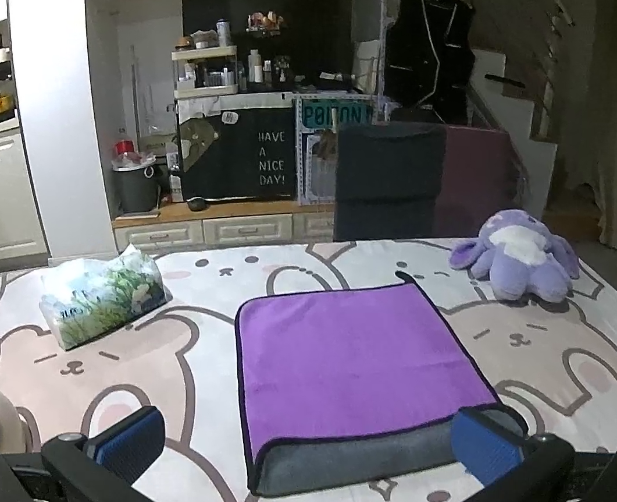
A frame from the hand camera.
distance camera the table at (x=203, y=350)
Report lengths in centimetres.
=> 54.4 cm
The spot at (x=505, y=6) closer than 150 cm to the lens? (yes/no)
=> no
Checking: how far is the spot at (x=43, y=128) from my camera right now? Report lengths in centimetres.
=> 190.4 cm
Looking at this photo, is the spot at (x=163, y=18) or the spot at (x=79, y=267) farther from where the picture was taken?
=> the spot at (x=163, y=18)
